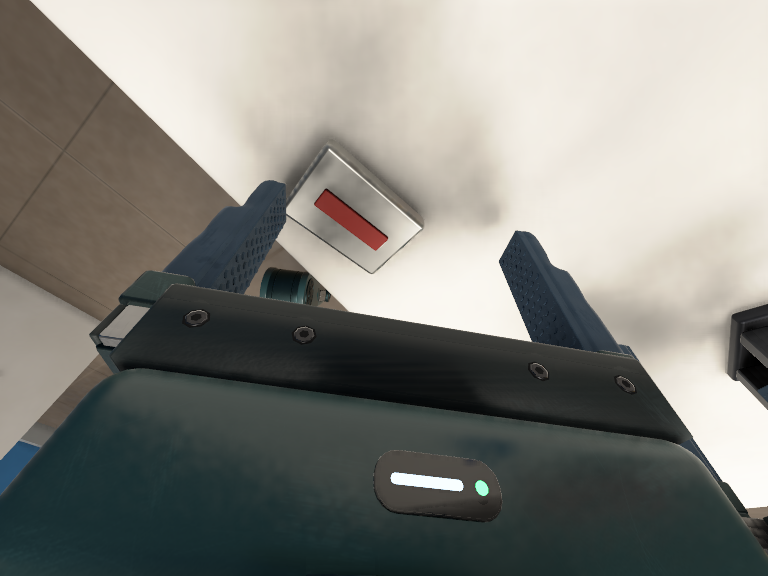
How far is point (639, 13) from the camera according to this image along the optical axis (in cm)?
12.1

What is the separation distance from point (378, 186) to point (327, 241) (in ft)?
0.15

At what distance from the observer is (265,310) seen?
63mm

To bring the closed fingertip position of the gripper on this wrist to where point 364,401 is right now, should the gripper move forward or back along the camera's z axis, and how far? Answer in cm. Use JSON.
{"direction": "back", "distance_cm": 9.6}

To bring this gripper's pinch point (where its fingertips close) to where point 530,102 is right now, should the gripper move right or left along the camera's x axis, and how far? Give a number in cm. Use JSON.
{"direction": "right", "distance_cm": 6.1}

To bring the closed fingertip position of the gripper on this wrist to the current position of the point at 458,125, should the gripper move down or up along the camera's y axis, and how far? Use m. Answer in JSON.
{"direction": "up", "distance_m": 0.050}

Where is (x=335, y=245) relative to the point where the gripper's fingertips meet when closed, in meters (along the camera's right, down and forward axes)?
(-0.038, 0.005, 0.036)

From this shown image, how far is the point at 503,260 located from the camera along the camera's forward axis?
15.5 cm

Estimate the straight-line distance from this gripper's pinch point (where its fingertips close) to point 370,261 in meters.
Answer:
0.05

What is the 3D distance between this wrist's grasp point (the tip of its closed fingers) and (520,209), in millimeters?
79

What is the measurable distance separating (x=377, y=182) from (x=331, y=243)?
47 mm

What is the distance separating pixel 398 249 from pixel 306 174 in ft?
0.22

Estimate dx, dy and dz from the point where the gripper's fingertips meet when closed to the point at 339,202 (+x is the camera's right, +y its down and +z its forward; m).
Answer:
(-0.032, -0.015, 0.014)

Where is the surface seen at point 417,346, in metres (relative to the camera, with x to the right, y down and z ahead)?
(0.007, 0.012, 0.064)

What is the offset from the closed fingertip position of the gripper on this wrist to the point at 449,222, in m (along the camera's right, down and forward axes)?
(0.032, -0.009, 0.036)

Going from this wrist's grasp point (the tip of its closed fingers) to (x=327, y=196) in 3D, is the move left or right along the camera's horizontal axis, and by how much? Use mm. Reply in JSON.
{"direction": "left", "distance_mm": 38}

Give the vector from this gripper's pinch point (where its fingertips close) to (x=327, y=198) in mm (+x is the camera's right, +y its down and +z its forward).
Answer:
(-38, -17, 13)

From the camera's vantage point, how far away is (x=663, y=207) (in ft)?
0.57

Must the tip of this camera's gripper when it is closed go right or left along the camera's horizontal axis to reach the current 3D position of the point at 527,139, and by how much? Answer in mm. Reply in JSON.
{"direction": "right", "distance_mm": 65}

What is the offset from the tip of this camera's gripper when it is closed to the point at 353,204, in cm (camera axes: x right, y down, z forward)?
(-2.5, -1.5, 1.8)
